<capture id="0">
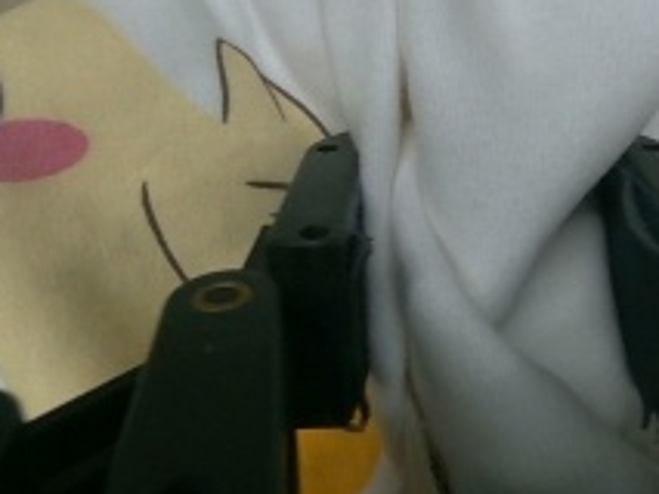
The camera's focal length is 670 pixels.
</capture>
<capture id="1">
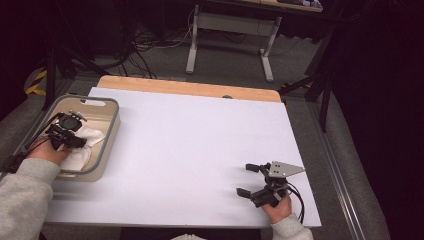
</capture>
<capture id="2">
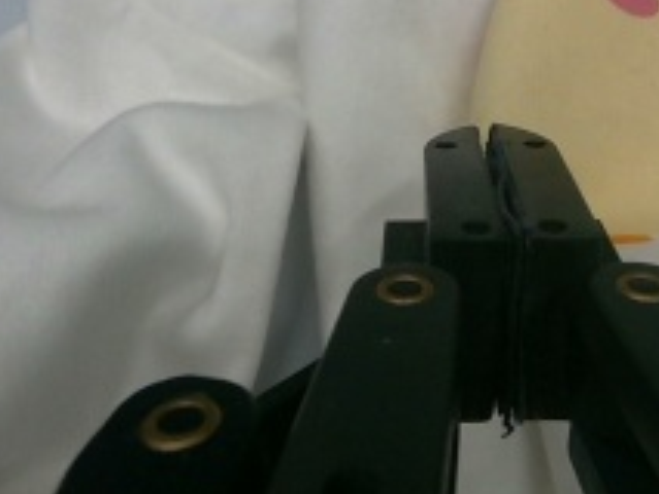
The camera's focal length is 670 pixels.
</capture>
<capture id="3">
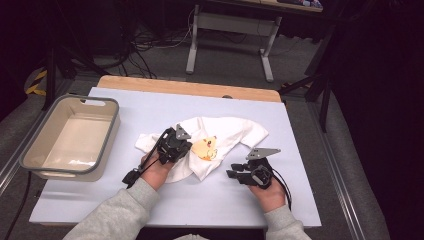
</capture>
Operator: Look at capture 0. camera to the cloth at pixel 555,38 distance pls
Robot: 8.7 centimeters or so.
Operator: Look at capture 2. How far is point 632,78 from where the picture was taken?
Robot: Point 632,78 sits about 13.9 centimeters away.
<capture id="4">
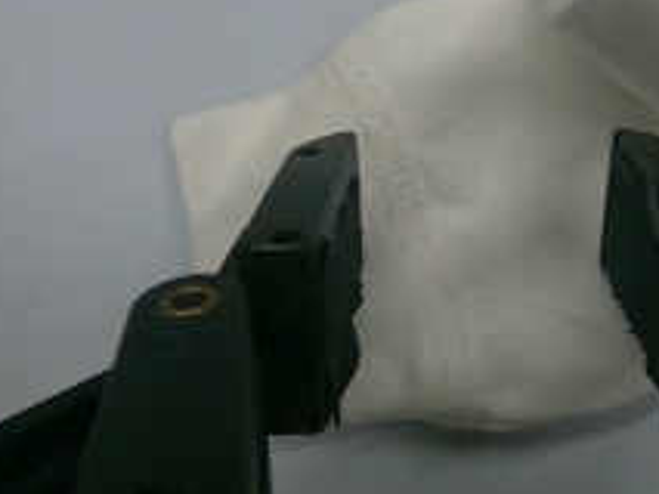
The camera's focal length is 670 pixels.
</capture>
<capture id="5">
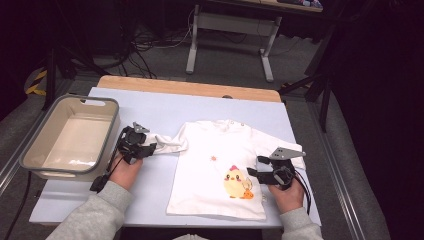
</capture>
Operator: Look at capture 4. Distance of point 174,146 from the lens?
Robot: Estimated at 12.9 centimeters.
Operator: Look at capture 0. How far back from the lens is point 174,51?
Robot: The depth is 12.3 centimeters.
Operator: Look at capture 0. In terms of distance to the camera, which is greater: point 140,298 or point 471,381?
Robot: Point 140,298 is deeper.
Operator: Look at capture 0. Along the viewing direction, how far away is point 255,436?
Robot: About 5.9 centimeters.
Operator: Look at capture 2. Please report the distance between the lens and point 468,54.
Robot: Estimated at 13.9 centimeters.
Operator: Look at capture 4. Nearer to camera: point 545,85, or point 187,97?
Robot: Point 545,85, by the look of it.
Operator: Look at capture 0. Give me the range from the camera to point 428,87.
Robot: It's 9.1 centimeters away.
